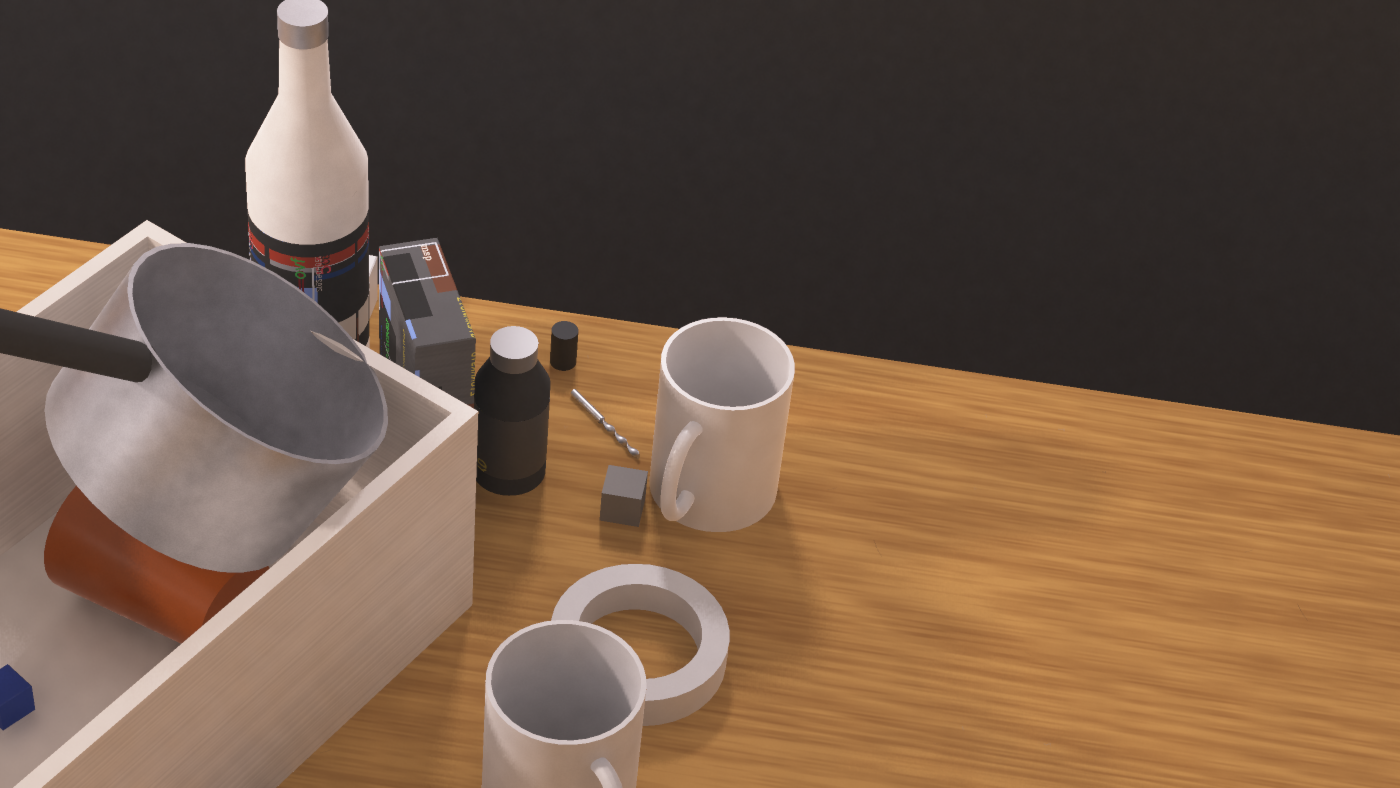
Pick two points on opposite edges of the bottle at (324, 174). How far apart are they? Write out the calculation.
Real span ≈ 7.4 cm
Endpoints: (246, 176), (367, 173)
Span in the image = sqrt((367 - 246)^2 + (176 - 173)^2) = 121 px
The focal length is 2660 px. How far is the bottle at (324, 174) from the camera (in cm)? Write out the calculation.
Depth = focal length * real span / span in the image = 2660 * 7.4 / 121 = 162.7 cm
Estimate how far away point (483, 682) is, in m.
1.61
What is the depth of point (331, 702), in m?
1.55
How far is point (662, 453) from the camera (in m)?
1.70
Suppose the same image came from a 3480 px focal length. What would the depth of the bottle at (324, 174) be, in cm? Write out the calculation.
Depth = focal length * real span / span in the image = 3480 * 7.4 / 121 = 212.8 cm
